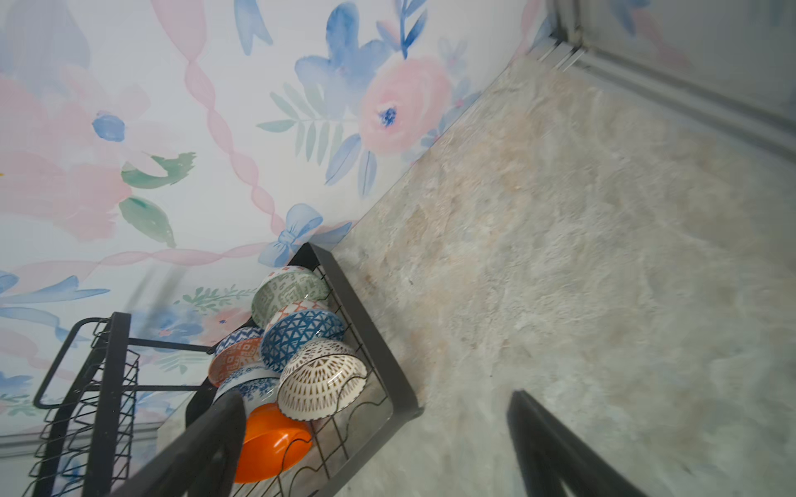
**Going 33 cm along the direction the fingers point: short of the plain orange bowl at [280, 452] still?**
no

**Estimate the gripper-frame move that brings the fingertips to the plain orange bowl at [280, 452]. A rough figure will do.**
The gripper should go 5 in left, 13 in down and 7 in forward.

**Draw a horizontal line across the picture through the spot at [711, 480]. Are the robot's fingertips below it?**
No.

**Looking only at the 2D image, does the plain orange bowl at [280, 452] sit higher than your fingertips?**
No.

